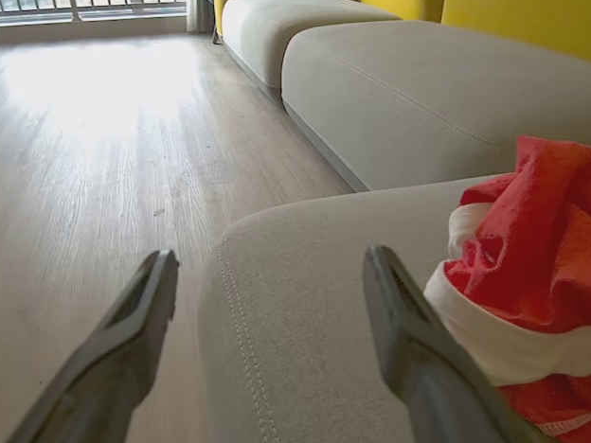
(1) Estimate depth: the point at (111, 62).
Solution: About 257.2 cm.
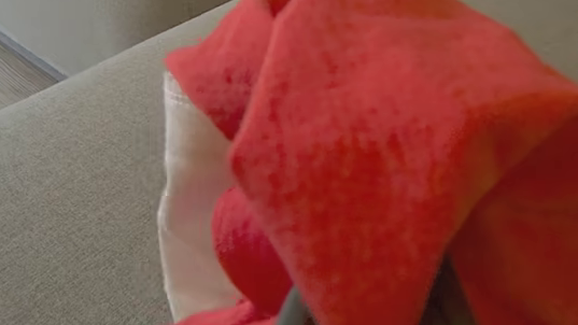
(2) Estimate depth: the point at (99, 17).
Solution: About 63.2 cm.
